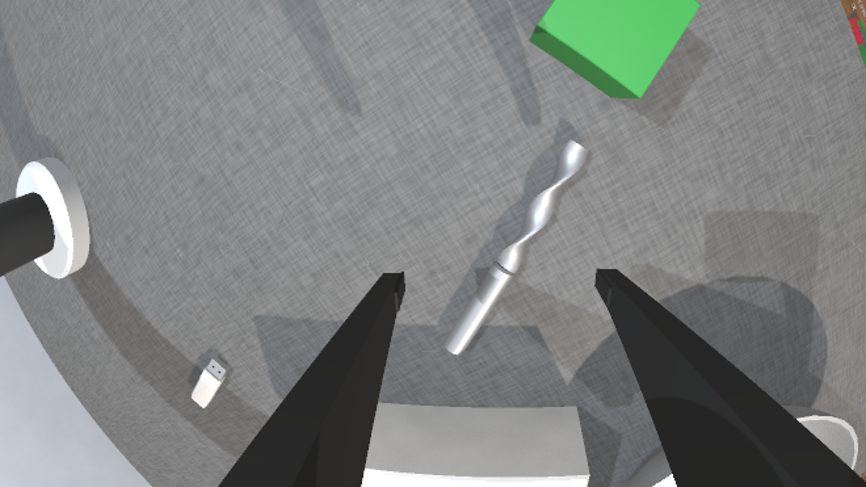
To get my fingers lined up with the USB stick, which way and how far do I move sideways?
18 cm to the left.
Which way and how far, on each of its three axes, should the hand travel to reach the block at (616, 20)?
4 cm to the right; 9 cm up; 1 cm forward.
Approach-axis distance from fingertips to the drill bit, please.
4 cm.
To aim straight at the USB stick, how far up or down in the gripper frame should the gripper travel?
11 cm down.
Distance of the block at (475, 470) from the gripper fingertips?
10 cm.
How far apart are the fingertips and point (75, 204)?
29 cm.
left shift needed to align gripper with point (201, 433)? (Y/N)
Y.
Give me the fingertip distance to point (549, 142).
7 cm.
